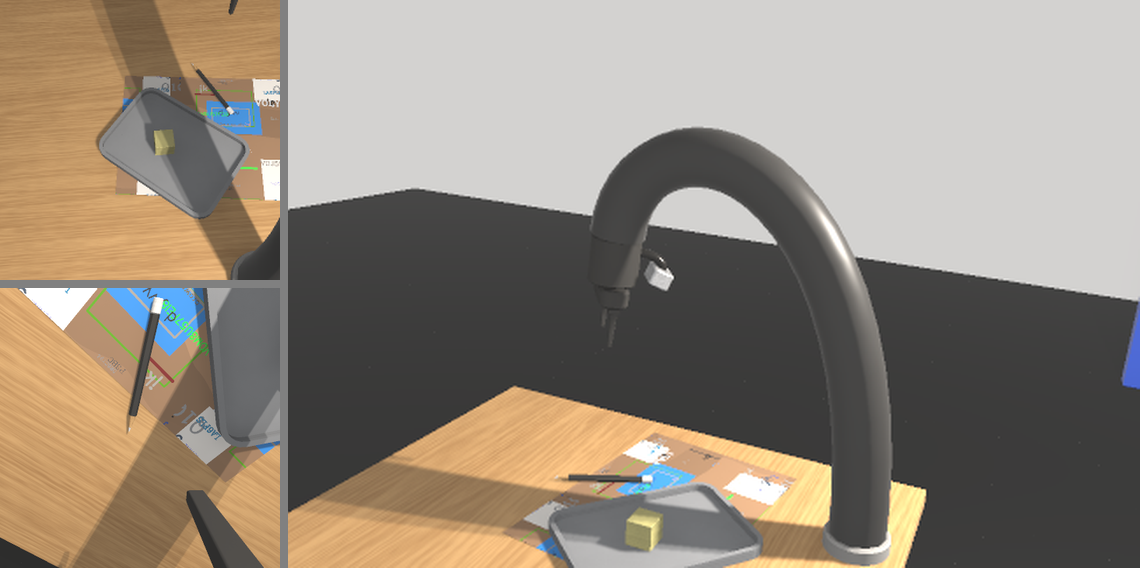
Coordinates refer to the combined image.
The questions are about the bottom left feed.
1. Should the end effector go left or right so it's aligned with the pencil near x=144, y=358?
right
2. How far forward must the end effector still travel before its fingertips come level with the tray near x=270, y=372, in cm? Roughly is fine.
21
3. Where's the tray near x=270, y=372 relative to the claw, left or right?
right
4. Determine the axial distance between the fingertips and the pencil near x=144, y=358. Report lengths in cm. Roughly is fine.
20
